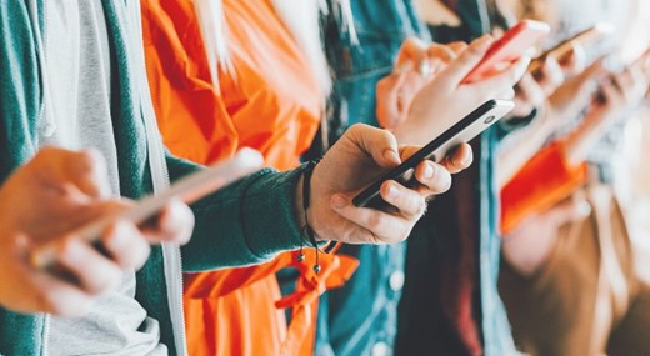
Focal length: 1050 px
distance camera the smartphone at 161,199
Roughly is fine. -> 55 cm.
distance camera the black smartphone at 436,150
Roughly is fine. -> 78 cm.
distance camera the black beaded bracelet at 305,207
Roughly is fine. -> 86 cm.
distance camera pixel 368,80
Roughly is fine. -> 121 cm.
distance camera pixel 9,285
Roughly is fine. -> 58 cm.
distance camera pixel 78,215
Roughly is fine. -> 57 cm.
